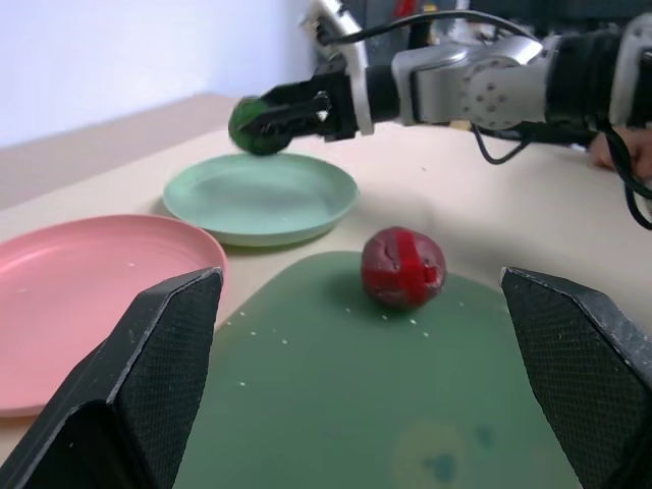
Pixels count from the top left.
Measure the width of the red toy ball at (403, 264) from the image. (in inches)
2 in
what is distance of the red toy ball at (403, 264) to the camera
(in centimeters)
26 cm
